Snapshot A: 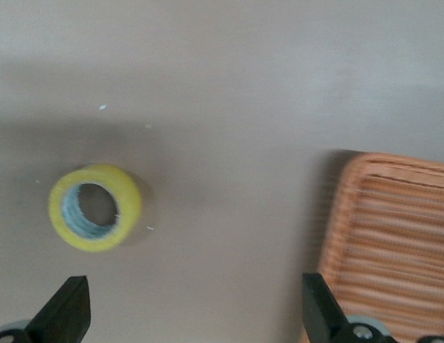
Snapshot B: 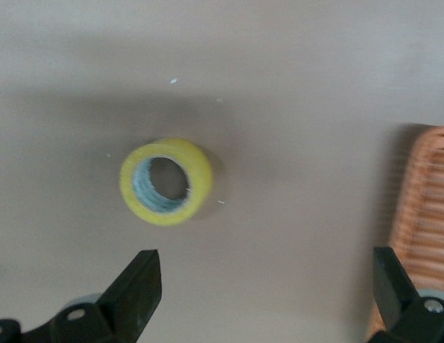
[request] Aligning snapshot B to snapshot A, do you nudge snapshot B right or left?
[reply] left
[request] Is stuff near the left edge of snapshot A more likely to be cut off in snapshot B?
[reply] no
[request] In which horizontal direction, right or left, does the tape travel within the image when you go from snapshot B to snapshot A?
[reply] left
